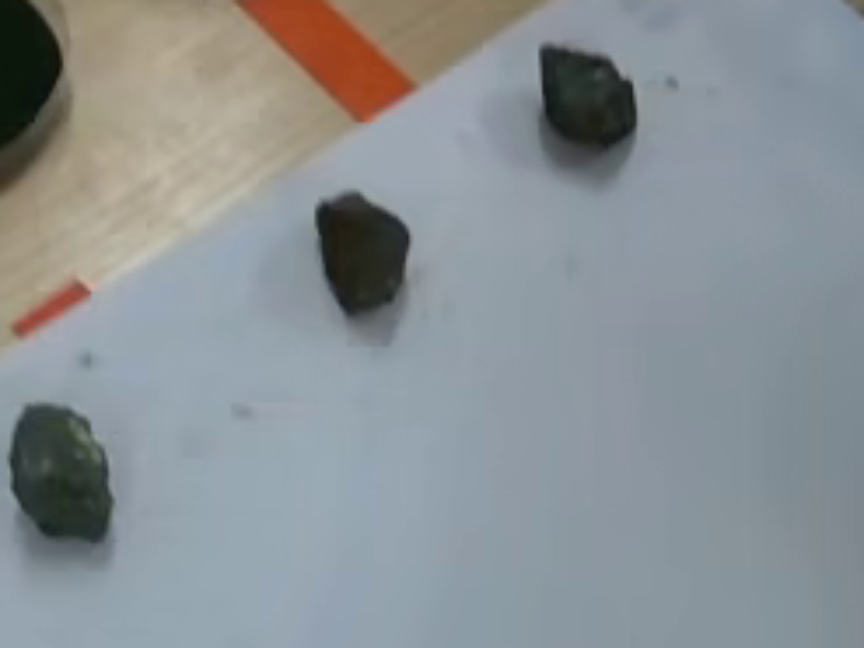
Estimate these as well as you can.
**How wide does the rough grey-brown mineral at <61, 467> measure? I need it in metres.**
0.019 metres.

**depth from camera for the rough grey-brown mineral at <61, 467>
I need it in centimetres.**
27.8 centimetres.

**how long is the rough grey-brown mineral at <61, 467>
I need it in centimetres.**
2.7 centimetres.

